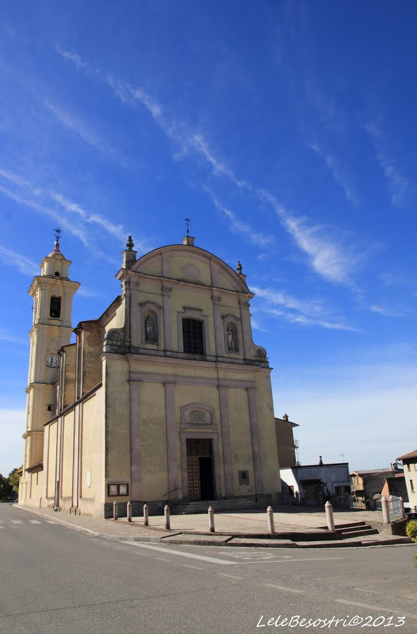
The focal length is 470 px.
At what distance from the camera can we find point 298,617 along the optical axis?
5.24m

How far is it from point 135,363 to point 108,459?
4490mm

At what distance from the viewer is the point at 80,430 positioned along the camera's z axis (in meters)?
24.4

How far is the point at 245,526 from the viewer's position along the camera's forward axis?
559 inches

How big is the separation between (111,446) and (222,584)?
46.2 feet

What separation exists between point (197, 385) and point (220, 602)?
58.9ft

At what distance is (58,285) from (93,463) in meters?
27.3

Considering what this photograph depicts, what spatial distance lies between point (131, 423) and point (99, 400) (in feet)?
6.30

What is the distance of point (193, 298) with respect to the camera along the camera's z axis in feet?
84.5

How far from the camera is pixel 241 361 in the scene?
26031 millimetres

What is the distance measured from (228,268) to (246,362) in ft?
18.7

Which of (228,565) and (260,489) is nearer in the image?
(228,565)

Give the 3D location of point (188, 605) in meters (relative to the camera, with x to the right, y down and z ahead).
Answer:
(-0.24, 3.55, 5.79)

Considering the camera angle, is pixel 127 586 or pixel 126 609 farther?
pixel 127 586

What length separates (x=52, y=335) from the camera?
44.3 metres

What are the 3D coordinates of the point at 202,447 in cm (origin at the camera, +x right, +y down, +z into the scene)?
(-28, 652, 2342)

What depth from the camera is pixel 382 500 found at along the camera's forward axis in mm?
13445

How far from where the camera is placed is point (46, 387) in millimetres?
42719

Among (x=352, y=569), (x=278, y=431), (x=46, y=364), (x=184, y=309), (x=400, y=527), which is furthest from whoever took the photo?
(x=46, y=364)

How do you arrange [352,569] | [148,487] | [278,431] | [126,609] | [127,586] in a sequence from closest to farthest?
[126,609] < [127,586] < [352,569] < [148,487] < [278,431]

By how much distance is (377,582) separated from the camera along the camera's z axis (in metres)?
6.89

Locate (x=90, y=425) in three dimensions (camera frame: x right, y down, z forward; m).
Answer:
(-5.80, 5.30, 23.06)

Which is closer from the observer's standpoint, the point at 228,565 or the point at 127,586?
the point at 127,586
